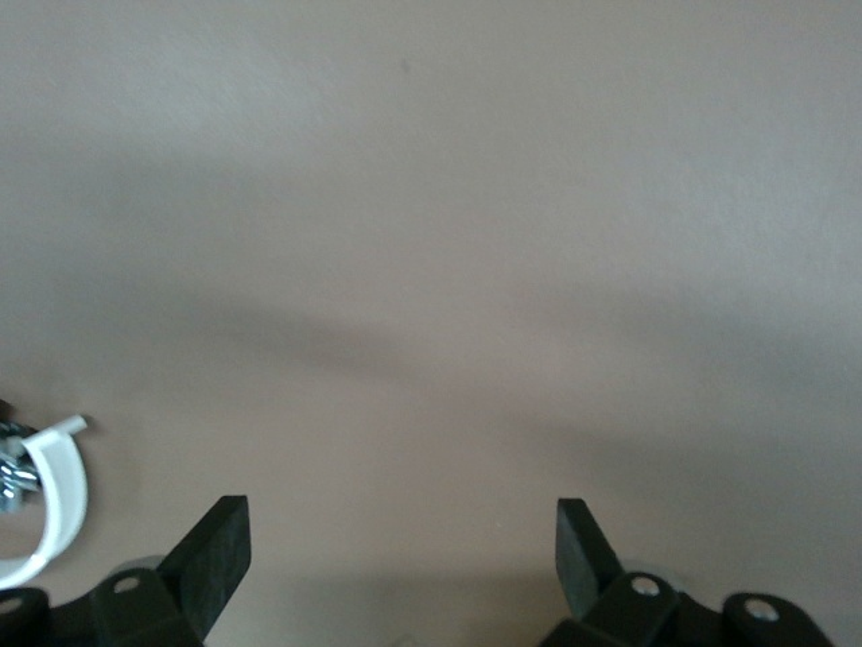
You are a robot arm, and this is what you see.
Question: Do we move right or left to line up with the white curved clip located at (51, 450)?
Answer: Left

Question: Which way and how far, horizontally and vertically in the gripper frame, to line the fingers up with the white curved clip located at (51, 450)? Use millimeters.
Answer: Left 238 millimeters / down 31 millimeters

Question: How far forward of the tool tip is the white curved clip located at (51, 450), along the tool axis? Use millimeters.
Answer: 168 millimeters

